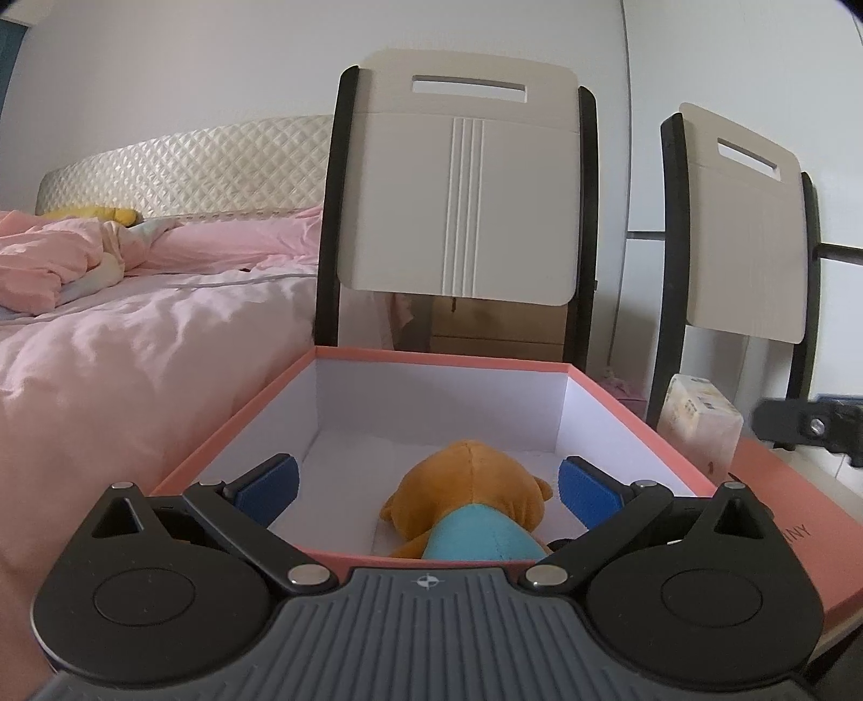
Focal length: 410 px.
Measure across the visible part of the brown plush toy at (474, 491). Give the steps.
True size ≈ 13.1 cm
Endpoints: (380, 513), (536, 477)
Size in the image = √((536 - 380)² + (513 - 477)²) = 160 px
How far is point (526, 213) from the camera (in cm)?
46.1
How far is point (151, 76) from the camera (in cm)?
111.2
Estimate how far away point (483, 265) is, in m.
0.48
